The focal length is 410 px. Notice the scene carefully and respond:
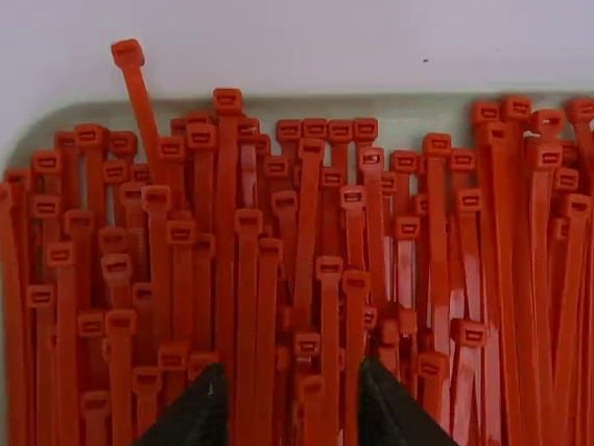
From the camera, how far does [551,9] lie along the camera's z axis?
0.17 meters

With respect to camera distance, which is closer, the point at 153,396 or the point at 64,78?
the point at 153,396

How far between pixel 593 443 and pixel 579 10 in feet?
0.54

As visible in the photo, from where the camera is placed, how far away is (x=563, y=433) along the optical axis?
13.7cm

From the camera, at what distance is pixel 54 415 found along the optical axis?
12.8 centimetres

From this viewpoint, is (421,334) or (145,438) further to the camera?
(421,334)

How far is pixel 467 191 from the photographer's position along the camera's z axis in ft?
0.47

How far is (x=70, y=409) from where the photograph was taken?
0.412ft

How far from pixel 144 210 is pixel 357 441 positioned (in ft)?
0.33

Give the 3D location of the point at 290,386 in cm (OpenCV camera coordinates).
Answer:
(-0.2, 5.5, 13.5)

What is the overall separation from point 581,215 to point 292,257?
10.1cm

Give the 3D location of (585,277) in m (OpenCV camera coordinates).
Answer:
(0.102, 0.019, 0.144)

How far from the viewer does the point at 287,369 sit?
5.30 inches

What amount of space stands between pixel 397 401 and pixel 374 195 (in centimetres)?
8.6

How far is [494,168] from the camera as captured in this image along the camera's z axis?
14.3 centimetres

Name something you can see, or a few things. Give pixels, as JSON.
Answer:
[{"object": "stray tie", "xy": [135, 81]}, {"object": "red cable ties", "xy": [293, 239]}]

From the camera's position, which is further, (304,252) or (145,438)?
(304,252)

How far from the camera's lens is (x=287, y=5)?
0.16 meters
